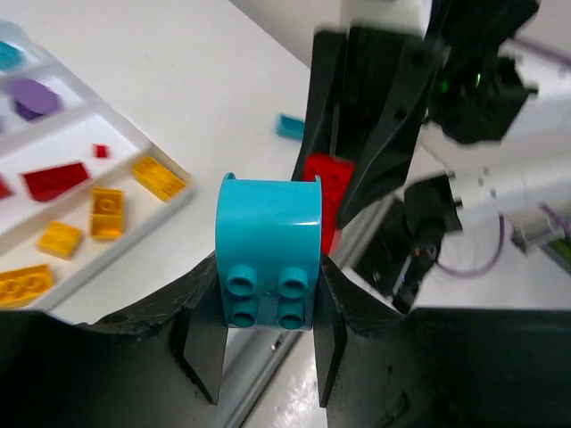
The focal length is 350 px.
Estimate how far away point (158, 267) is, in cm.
41.8
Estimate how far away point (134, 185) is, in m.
0.453
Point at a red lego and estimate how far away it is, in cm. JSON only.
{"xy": [48, 183], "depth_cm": 38.7}
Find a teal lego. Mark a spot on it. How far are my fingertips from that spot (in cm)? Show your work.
Where the fingertips would meet: at (271, 256), depth ≈ 14.9 cm
Teal lego: at (268, 220), depth ≈ 10.9 cm
Ahead = object depth − fingertip depth = 10.9 − 14.9 = -4.0 cm
Right of the fingertips ≈ 0.1 cm
Down from the fingertips ≈ -1.6 cm
Distance = √(ahead² + right² + down²) = √((-4.0)² + 0.1² + (-1.6)²) = 4.3 cm
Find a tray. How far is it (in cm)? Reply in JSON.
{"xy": [60, 138], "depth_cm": 44.2}
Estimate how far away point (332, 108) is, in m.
0.248
